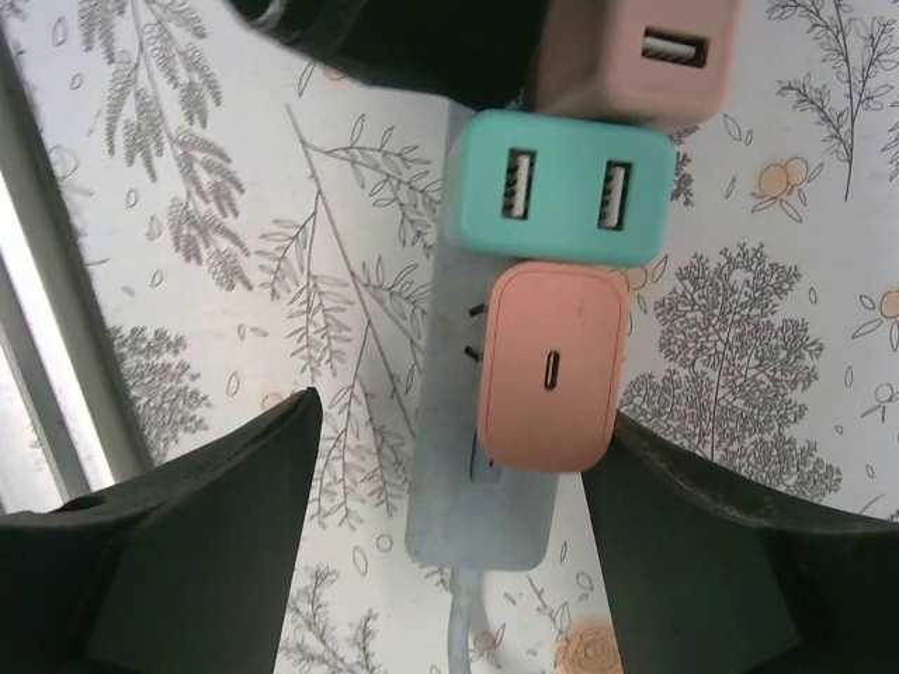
Q1. Please say which is closer to the gripper's fingertips: the oval-port plug at pixel [555, 368] or the teal charger at pixel [565, 190].
A1. oval-port plug

Q2. which one's farther from the fingertips, the pink charger at pixel [632, 56] or the grey power strip at pixel [447, 485]?
A2. pink charger

